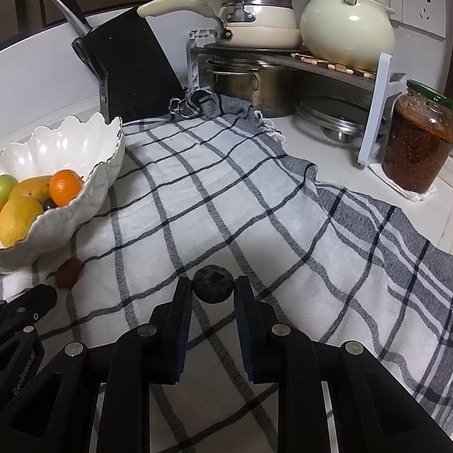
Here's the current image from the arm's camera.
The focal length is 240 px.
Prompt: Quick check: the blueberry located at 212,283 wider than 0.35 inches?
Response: yep

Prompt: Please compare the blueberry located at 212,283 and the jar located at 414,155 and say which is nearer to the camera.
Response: the blueberry

